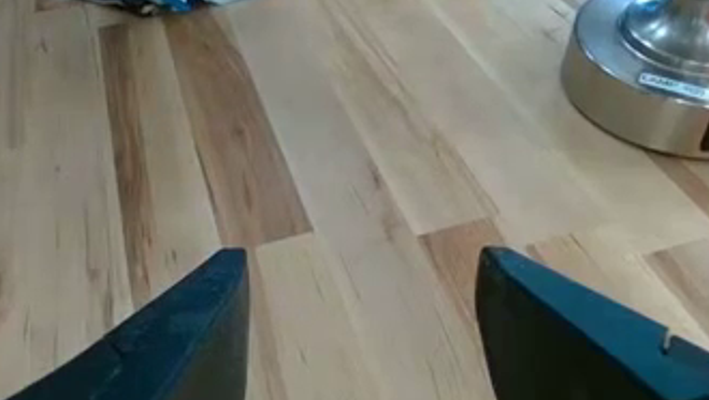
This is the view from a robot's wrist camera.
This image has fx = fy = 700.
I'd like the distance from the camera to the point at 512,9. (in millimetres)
Roughly 475 mm from the viewpoint.
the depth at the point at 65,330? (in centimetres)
It's roughly 29.3 cm from the lens.
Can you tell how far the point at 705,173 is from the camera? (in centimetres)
About 36.1 cm from the camera.
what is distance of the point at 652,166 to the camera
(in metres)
I'd estimate 0.365 m.
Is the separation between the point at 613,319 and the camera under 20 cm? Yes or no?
yes
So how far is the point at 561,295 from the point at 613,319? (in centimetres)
Estimated: 0.8 cm.
